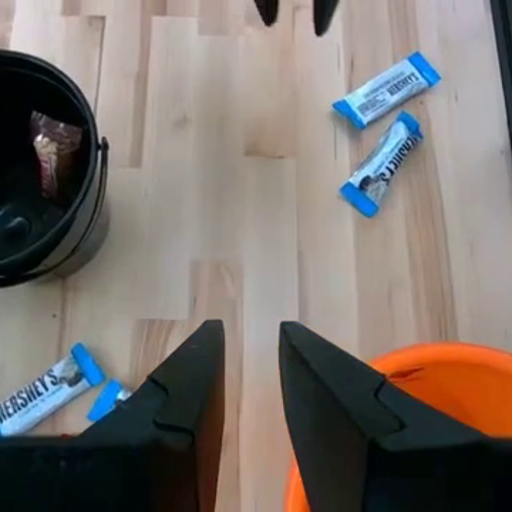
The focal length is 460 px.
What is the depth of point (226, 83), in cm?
41.3
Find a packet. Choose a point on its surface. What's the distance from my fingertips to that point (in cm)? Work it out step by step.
Where the fingertips would meet: pixel (254, 341), depth ≈ 11.0 cm
Packet: pixel (411, 76), depth ≈ 40.2 cm
Forward = object depth - fingertip depth = 40.2 - 11.0 = 29.2 cm
Right of the fingertips ≈ 16.5 cm
Down from the fingertips ≈ -18.1 cm
Total distance = sqrt(forward^2 + right^2 + down^2) = sqrt(29.2^2 + 16.5^2 + (-18.1)^2) = 38.1 cm
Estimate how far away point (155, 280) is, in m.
0.37
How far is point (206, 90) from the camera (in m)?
0.41
